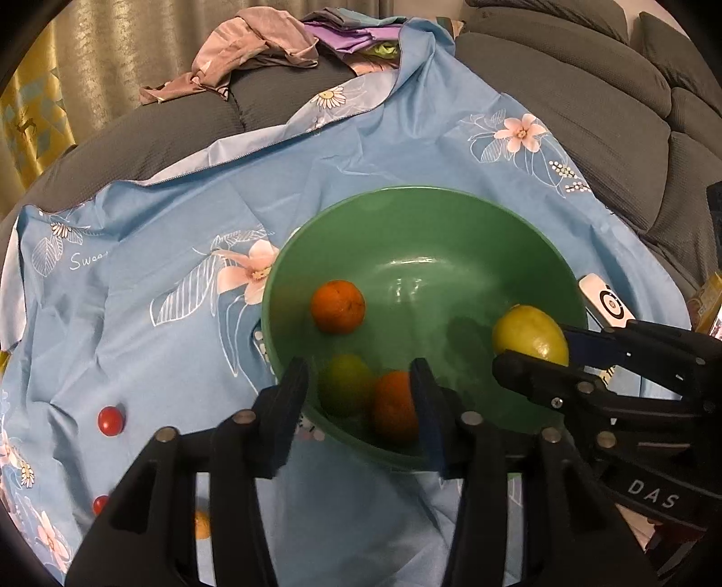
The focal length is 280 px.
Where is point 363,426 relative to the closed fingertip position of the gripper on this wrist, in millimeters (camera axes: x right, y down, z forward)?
(1, 44, 23)

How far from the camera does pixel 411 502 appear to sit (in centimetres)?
11.8

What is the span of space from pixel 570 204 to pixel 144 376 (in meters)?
0.597

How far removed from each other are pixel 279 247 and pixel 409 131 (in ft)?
1.346

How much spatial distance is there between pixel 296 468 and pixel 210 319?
0.152 metres

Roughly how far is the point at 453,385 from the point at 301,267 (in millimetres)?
140

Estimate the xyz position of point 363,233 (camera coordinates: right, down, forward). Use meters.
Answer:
(0.001, -0.051, 0.227)

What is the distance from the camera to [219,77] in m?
0.343

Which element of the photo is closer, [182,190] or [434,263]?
[434,263]

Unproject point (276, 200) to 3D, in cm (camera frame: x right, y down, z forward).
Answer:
(-11.4, -12.8, 34.4)

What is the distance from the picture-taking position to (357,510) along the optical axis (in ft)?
0.399

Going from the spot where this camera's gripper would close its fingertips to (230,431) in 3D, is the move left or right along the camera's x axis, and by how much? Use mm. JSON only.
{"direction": "left", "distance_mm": 37}

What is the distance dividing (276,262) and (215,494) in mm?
144

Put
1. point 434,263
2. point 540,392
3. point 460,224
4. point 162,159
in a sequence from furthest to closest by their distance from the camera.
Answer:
point 162,159, point 434,263, point 460,224, point 540,392

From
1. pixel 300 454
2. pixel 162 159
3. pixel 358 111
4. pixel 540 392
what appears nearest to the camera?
pixel 540 392

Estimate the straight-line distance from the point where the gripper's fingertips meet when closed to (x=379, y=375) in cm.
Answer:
7.1

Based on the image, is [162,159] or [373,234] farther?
[162,159]

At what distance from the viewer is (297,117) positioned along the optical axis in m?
0.414

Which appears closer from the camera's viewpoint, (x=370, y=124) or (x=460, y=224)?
(x=460, y=224)

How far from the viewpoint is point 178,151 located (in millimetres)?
362

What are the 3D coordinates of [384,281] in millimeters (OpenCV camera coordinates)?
(20, -12, 244)

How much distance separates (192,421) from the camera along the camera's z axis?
17.6 centimetres

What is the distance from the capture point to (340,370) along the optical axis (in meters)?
0.165

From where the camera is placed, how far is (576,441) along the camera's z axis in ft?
0.206

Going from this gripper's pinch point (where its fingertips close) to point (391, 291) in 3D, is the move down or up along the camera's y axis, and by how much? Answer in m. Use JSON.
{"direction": "up", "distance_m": 0.038}

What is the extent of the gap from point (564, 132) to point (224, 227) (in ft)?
2.233

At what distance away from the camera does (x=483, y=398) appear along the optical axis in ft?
0.582
